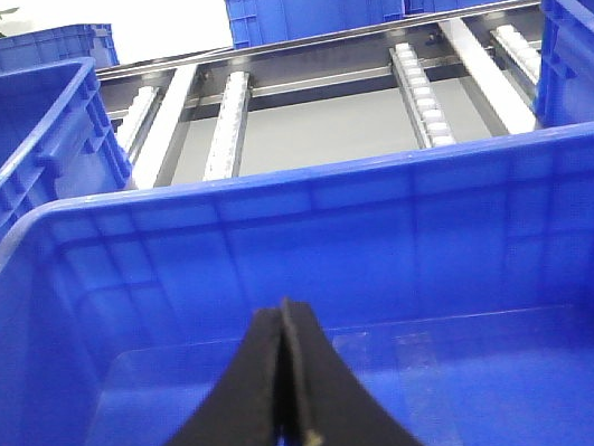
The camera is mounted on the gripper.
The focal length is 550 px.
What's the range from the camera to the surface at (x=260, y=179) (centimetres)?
Somewhere near 38.7 centimetres.
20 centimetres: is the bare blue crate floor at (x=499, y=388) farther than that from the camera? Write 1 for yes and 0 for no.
1
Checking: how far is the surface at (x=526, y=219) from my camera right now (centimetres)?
About 40.5 centimetres from the camera.
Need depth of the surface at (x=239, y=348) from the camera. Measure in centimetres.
The surface at (x=239, y=348) sits about 9.3 centimetres away.
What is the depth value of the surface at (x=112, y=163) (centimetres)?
Estimated at 69.1 centimetres.
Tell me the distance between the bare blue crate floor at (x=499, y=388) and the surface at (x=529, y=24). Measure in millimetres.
777 millimetres or so.
